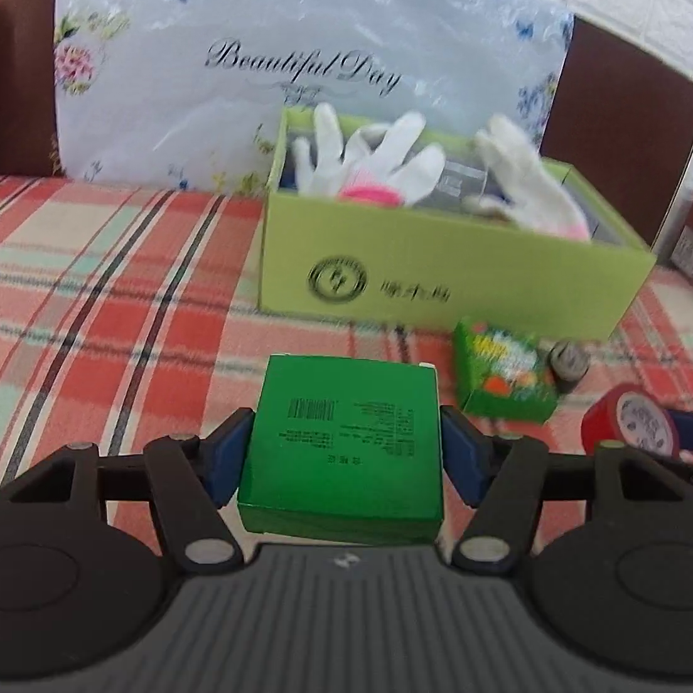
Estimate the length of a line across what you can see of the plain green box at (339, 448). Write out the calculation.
Real size ≈ 5.5 cm
Endpoints: (250, 441), (441, 457)
Size in pixels = √((441 − 250)² + (457 − 441)²) = 192 px
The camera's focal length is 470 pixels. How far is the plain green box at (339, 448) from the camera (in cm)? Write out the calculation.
Depth = focal length × real size / size in pixels = 470 × 5.5 / 192 = 13.5 cm
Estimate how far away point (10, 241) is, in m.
0.302
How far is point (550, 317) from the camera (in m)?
0.315
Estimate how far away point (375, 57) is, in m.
0.369
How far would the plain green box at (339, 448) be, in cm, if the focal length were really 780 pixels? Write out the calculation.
Depth = focal length × real size / size in pixels = 780 × 5.5 / 192 = 22.3 cm
